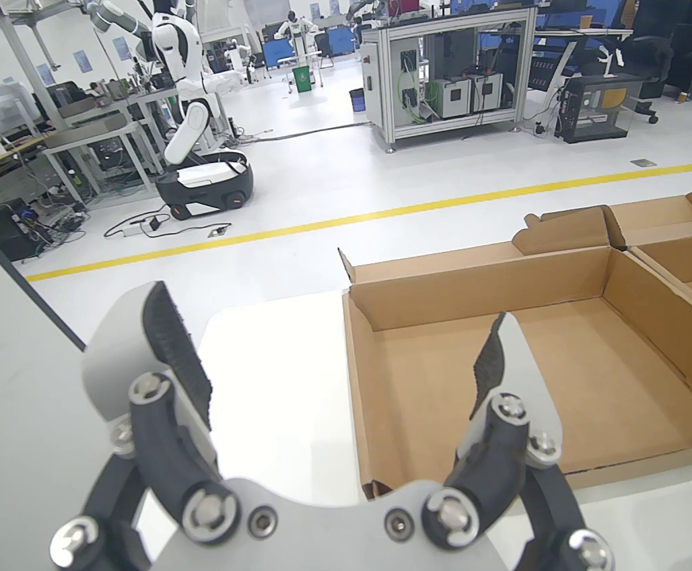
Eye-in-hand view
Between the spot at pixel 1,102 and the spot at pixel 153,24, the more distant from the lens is the spot at pixel 1,102.
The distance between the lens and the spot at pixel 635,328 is 0.4 m.
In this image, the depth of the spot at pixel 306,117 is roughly 4.2 m.
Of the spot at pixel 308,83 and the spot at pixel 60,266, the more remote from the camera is the spot at pixel 308,83.
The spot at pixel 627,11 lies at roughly 3.0 m from the camera.
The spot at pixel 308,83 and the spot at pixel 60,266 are 4.9 m apart.
